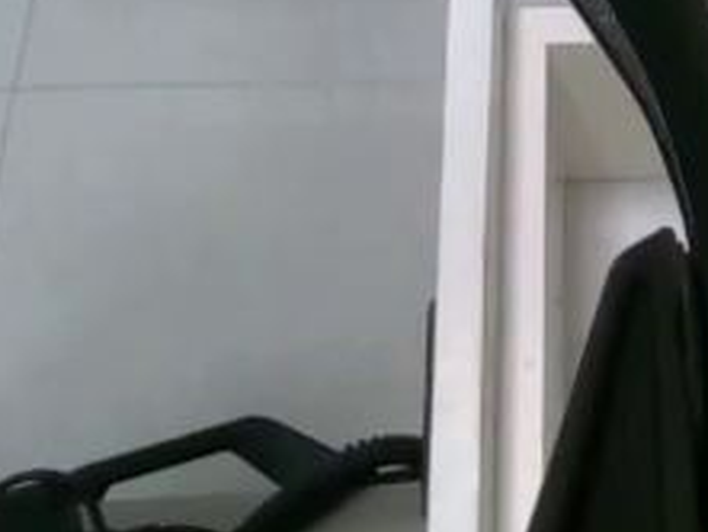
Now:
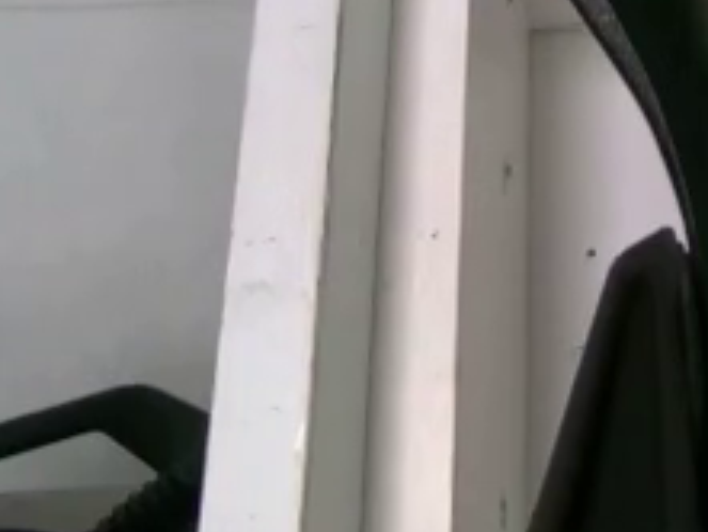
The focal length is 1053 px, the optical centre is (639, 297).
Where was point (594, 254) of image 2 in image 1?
hidden
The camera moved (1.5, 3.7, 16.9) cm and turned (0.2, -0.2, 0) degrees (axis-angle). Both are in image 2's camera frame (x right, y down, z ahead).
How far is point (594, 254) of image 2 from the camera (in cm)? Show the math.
In image 1: hidden, so can't triangulate
Depth ≈ 36.7 cm
